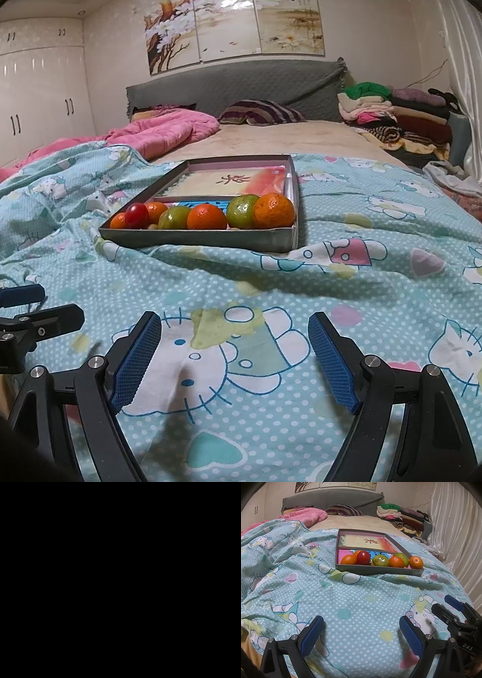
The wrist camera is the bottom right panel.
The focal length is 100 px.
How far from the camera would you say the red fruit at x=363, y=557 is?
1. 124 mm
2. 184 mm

2

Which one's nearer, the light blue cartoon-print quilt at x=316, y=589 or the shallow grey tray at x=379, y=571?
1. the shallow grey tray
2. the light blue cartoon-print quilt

2

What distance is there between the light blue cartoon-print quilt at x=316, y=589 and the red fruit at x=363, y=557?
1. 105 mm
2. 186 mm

1

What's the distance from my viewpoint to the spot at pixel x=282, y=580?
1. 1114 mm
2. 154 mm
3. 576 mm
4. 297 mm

2

